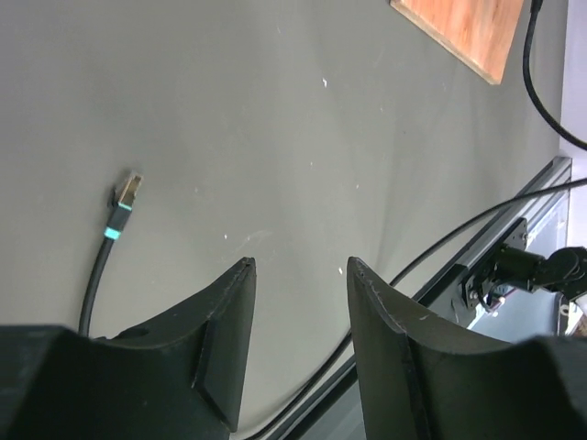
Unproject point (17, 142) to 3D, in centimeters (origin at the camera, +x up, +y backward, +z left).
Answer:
(4.3, -19.4, 15.4)

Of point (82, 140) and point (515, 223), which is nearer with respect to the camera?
point (82, 140)

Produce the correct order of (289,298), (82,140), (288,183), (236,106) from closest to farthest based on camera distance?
(82,140), (236,106), (288,183), (289,298)

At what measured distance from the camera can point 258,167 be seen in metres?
0.287

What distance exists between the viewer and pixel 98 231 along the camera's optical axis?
229 mm

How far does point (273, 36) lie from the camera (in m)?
0.268

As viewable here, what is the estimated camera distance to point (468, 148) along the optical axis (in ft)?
1.540

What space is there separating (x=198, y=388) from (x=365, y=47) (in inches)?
12.79

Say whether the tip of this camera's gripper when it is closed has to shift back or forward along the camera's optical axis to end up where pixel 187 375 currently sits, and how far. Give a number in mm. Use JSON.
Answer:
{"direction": "back", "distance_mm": 84}

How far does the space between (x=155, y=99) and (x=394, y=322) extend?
21.3cm

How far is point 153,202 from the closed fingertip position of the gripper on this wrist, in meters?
0.142

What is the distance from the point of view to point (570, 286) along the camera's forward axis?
0.496 m

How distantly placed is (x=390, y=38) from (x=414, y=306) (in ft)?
1.047

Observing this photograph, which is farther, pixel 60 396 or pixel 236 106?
pixel 236 106

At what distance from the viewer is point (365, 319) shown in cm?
10.8

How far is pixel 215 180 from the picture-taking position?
0.879 feet

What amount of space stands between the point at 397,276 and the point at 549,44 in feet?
1.435

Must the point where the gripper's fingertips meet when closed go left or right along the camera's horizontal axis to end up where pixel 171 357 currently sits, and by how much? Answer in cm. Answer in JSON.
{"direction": "left", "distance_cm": 2.1}

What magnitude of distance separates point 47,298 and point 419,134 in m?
0.373

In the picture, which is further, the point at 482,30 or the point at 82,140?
the point at 482,30

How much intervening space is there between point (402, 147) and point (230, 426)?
1.127ft

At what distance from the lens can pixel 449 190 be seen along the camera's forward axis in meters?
0.467

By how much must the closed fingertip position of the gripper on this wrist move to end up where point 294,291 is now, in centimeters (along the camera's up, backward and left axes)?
(-5.0, -19.6, 0.4)

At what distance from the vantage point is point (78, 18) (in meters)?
0.197

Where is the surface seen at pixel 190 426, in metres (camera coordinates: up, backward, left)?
(-0.042, -0.072, 0.022)

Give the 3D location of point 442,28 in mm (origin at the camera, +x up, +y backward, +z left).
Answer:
(196, -363, -148)

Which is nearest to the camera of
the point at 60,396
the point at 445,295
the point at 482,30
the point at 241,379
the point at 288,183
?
the point at 60,396
